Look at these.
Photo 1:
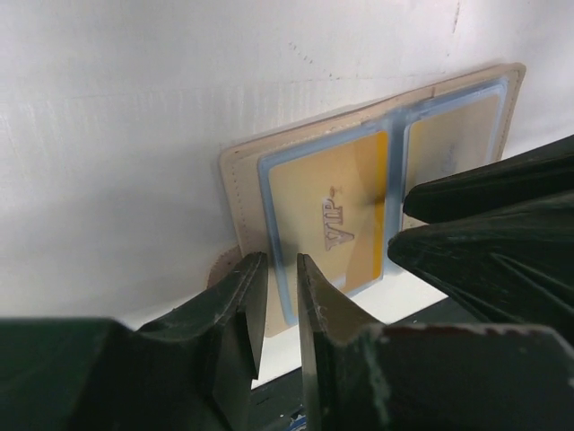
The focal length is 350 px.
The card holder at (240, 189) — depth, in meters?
Looks like 0.130 m.

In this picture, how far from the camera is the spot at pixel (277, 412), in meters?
Its depth is about 0.232 m.

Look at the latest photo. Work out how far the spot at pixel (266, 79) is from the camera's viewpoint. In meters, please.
That's 0.118 m.

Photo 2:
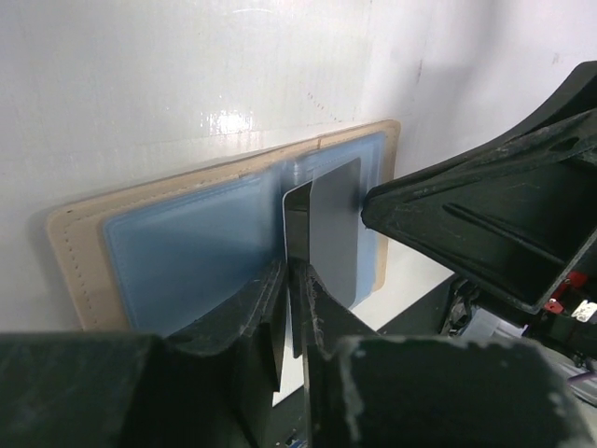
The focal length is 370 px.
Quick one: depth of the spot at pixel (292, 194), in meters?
Estimated at 0.150 m.

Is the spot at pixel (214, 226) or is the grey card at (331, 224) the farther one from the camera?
Looks like the grey card at (331, 224).

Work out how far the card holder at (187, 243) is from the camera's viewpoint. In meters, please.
Close to 0.125 m.

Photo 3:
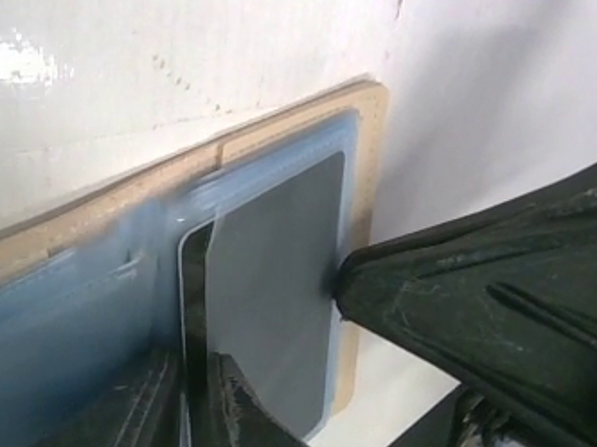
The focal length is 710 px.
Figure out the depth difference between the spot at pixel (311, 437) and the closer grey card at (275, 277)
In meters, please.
The spot at pixel (311, 437) is 0.058 m farther back.

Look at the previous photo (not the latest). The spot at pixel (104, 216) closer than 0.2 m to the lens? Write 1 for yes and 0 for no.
1

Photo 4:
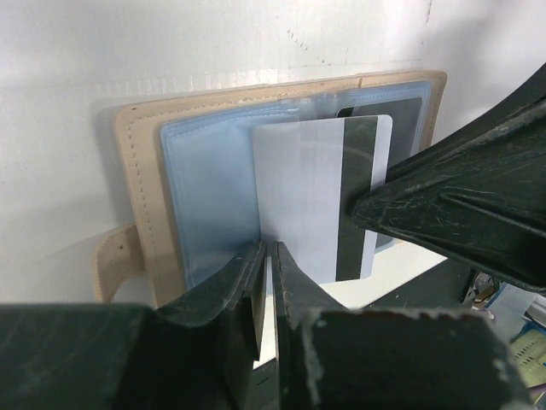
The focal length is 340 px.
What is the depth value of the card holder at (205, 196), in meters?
Its depth is about 0.124 m.

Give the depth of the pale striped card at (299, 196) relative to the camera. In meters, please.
About 0.142 m.

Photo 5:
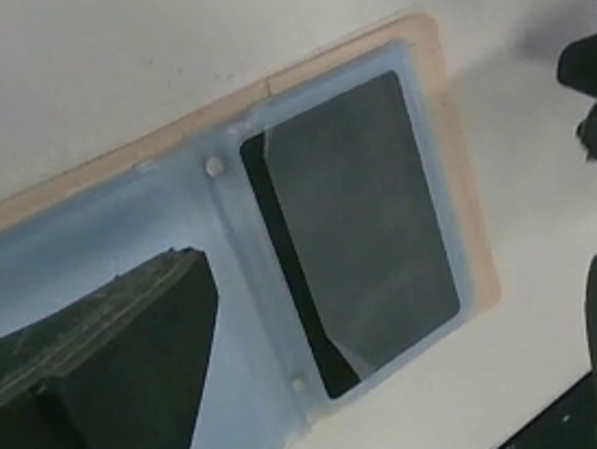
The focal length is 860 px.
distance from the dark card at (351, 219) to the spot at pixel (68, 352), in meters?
Somewhere around 0.159 m.

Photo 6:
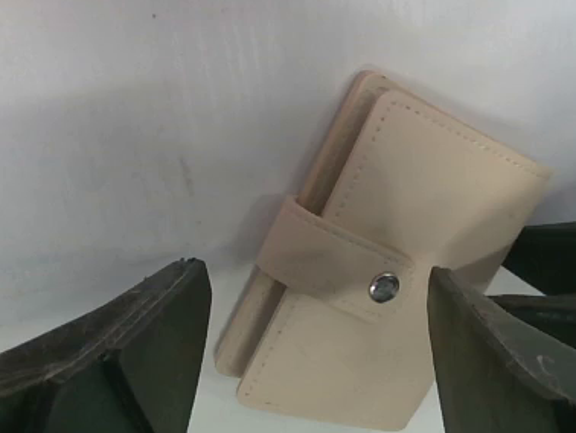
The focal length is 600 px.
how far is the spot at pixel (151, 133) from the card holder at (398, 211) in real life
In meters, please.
About 0.073 m.

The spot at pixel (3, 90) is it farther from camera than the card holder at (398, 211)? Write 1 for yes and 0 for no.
0

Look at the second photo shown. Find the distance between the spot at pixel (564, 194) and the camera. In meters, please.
I'd say 0.143 m.

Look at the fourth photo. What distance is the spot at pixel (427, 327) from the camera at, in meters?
I'd say 0.033 m.

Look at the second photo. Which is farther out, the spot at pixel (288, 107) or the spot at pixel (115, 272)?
It would be the spot at pixel (288, 107).

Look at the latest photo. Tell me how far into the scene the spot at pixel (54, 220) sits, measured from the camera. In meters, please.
0.160 m, roughly.

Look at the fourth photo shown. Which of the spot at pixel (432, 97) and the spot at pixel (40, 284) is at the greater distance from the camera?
The spot at pixel (432, 97), by depth.

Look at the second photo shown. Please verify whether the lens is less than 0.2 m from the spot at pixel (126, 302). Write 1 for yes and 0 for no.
1

